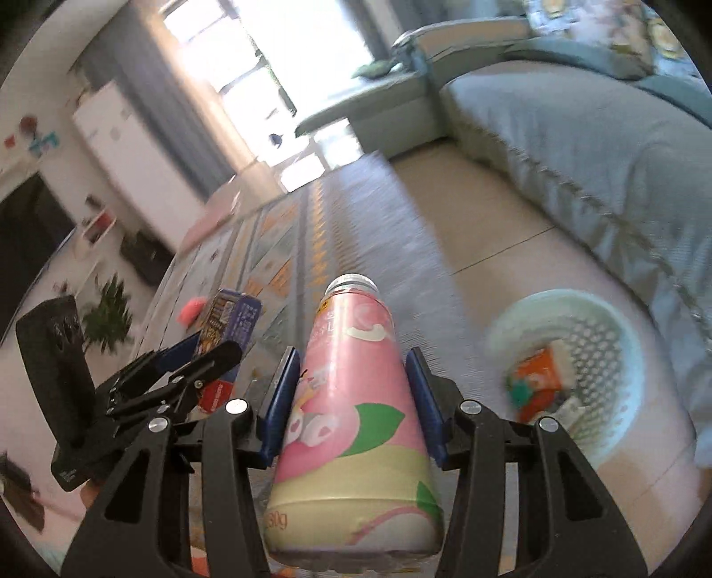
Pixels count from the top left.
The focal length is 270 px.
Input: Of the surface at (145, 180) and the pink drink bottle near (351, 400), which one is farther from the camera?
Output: surface at (145, 180)
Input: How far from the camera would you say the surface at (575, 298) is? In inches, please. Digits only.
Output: 12.4
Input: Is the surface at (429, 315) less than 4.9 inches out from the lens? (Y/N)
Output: N
